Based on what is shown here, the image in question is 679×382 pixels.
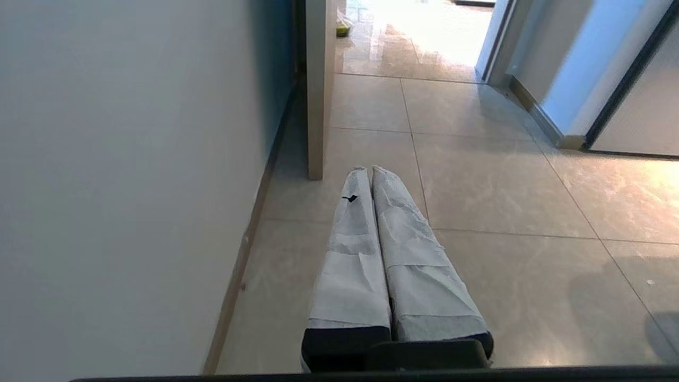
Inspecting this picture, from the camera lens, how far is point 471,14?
318.4 cm

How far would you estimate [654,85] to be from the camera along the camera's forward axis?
135.8cm

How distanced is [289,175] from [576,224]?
1.084 meters

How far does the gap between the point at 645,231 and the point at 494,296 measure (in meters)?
0.720

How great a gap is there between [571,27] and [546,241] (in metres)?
1.062

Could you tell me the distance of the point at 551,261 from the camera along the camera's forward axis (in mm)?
1117

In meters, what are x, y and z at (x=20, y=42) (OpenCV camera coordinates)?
(-0.255, -0.123, 0.276)

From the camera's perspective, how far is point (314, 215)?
1210mm

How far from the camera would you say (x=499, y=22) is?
75.75 inches

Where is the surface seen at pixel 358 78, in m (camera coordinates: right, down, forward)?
(0.114, -0.693, 2.046)

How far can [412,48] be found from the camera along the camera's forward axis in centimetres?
246.7

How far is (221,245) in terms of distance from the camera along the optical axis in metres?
0.835

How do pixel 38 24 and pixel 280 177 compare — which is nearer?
pixel 38 24

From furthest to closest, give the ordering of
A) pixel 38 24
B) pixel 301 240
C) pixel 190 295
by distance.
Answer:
pixel 301 240
pixel 190 295
pixel 38 24

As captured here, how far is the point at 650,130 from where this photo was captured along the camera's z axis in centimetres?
149.3

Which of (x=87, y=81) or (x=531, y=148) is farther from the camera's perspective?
(x=531, y=148)

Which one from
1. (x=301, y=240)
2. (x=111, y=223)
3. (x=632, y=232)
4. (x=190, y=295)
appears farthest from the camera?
(x=632, y=232)

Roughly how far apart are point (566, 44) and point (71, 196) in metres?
1.954

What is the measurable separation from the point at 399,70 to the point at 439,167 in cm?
98.6

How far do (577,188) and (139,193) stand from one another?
1.564m

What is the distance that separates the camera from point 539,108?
5.816 feet

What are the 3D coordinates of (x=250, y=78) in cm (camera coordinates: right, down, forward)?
(-25.7, -34.1, 100.0)

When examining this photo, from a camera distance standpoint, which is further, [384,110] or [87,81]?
[384,110]
